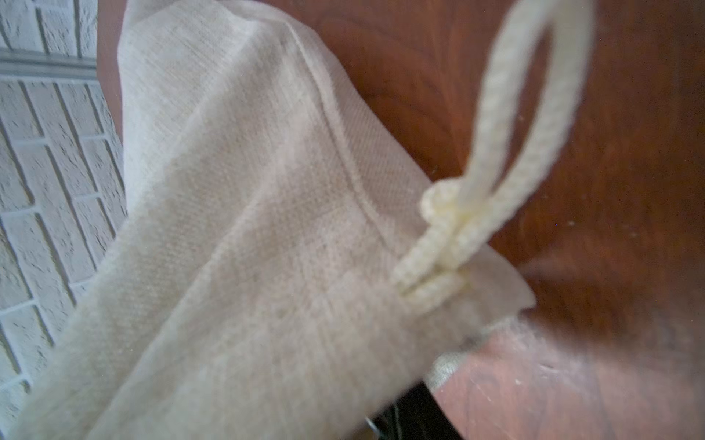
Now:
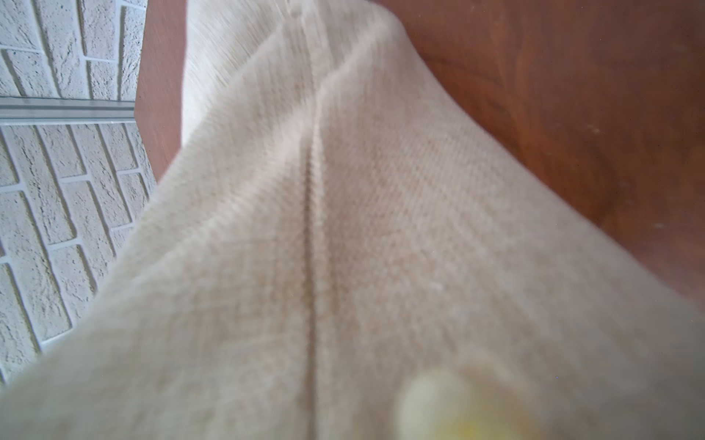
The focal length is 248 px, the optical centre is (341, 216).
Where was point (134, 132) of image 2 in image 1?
[98, 95]
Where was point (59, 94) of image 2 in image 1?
[7, 44]
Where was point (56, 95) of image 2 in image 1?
[4, 45]
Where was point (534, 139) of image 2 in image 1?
[463, 124]
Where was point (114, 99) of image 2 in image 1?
[73, 55]
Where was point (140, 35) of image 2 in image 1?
out of view
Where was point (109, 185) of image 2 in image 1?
[71, 151]
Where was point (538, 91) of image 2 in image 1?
[469, 69]
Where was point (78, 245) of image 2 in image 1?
[37, 214]
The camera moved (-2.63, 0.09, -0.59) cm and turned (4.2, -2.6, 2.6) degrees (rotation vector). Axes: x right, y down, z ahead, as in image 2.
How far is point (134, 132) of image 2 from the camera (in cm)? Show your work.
In image 1: (98, 95)
Lens distortion: small
Without the rotation = (98, 95) rotated by (-4.2, 2.6, -2.6) degrees = (121, 131)
Shift in x = 121 - 134 = -13 px
Pixels from centre = 121 - 341 = -220 px
Depth = (focal length * move right - pixels from centre * move ahead) / shift = (248 * (-2.63) - (-220) * (-0.59)) / (-13) = (-652.24 - 129.8) / (-13) = -782.04 / (-13) = 60.2 cm
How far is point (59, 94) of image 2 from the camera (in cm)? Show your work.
In image 1: (7, 44)
Lens distortion: small, but non-square pixels can throw off triangulation
Depth ≈ 49.4 cm
